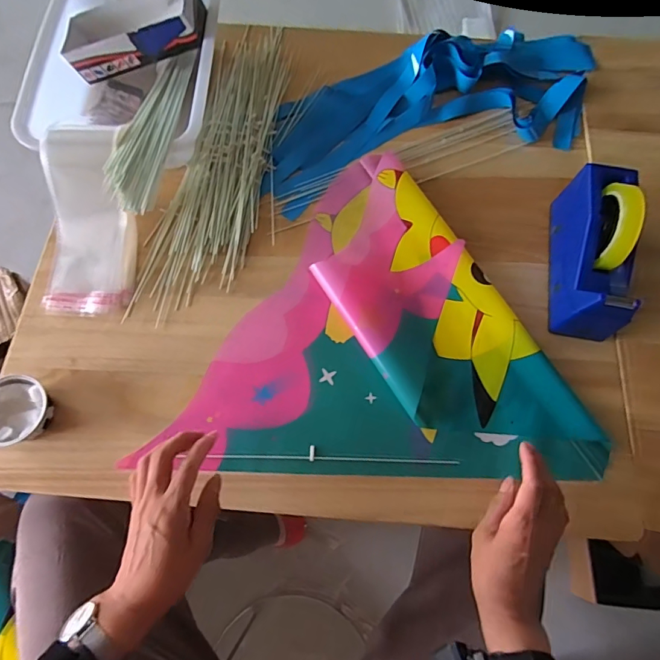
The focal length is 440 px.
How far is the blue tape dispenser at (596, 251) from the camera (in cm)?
55.1
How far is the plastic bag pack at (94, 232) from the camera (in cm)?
58.4
